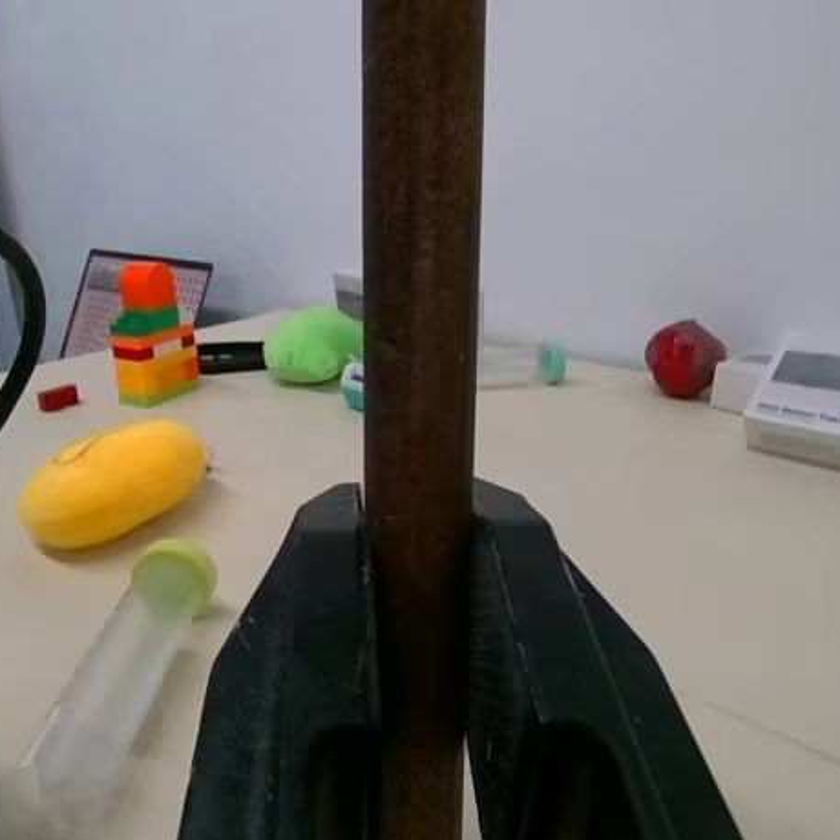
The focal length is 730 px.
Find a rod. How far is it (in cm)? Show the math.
Position in the image: (420, 44)
Edges: (366, 438), (472, 438)
Apparent span = 472 − 366 = 106 px
True span ≈ 1.1 cm
Distance from the camera = focal length × true span ÷ apparent span = 730 × 1.1 ÷ 106 = 7.6 cm
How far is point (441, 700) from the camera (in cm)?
8.0
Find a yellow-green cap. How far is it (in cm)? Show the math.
Position in the image: (174, 567)
Edges: (134, 568), (213, 580)
Apparent span = √((213 − 134)² + (580 − 568)²) = 80 px
True span ≈ 3.4 cm
Distance from the camera = focal length × true span ÷ apparent span = 730 × 3.4 ÷ 80 = 31.0 cm
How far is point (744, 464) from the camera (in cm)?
47.9
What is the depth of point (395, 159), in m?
0.073
